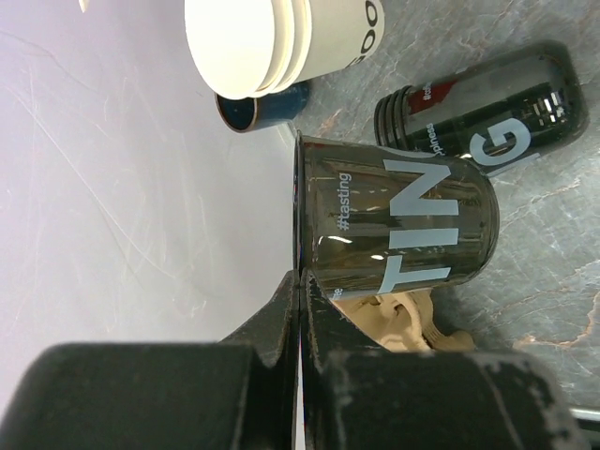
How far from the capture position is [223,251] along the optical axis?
418mm

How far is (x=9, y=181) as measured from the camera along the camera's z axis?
0.31 metres

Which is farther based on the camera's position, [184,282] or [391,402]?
[184,282]

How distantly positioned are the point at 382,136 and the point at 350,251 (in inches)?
5.22

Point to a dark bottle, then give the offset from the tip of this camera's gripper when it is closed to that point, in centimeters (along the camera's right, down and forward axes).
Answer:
(487, 103), offset (10.9, -9.1, 6.5)

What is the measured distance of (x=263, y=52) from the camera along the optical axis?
0.22 m

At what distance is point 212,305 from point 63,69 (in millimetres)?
280

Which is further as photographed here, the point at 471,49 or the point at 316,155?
the point at 471,49

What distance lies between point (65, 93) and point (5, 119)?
0.06m

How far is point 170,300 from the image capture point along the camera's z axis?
0.37 metres

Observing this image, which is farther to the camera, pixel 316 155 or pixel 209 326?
pixel 209 326

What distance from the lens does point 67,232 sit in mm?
330

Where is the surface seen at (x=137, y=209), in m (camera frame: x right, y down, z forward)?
(-0.170, -0.017, 0.371)

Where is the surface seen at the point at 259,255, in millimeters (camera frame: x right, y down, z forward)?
(-56, 35, 445)

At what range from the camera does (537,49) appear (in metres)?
0.21

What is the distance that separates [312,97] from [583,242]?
275 millimetres

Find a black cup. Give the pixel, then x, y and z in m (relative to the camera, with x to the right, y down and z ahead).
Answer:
(403,225), at (0.041, 0.000, 0.153)

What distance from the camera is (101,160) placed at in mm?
362

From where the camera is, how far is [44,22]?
0.36m
